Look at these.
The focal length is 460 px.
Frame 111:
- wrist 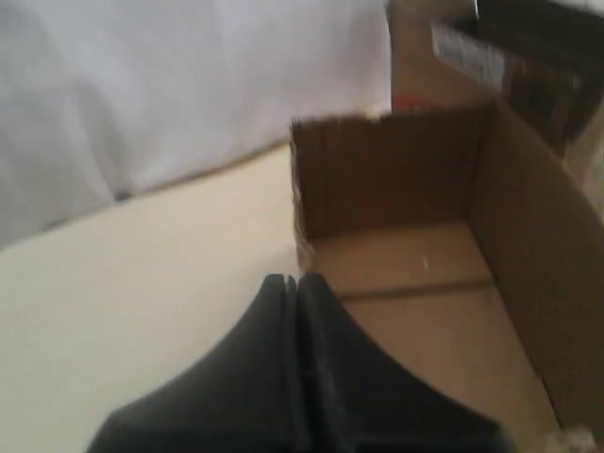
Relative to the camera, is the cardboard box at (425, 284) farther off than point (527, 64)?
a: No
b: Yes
b
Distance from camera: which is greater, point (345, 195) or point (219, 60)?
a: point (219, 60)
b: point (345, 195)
a
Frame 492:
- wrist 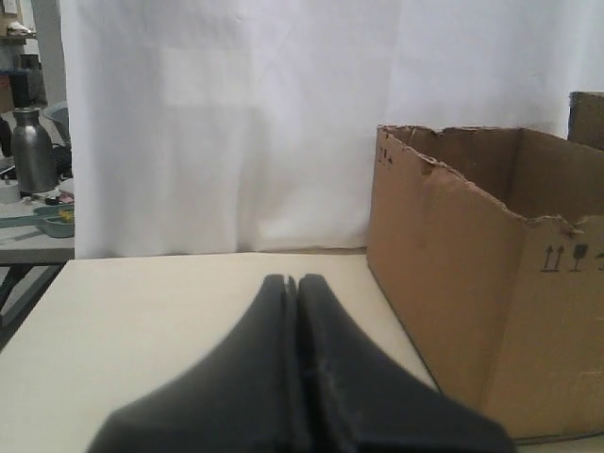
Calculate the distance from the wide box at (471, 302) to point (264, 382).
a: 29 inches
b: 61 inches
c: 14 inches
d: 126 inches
c
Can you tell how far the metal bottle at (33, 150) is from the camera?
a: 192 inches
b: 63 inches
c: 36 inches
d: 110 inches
c
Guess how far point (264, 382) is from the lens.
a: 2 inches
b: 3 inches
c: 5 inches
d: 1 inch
b
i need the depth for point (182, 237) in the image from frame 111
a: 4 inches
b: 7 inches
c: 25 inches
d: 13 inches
c
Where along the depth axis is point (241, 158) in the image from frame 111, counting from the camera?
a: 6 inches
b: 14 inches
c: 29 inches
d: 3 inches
c
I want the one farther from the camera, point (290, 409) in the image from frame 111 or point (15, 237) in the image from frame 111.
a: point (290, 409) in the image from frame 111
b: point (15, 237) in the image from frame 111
b
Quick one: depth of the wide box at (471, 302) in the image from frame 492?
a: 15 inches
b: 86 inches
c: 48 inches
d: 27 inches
a
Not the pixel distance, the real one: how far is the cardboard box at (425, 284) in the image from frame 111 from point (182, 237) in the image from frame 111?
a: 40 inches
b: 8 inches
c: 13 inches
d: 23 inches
c
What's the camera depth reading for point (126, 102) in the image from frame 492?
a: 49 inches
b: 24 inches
b
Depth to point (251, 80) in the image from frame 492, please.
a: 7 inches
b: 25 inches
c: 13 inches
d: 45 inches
b
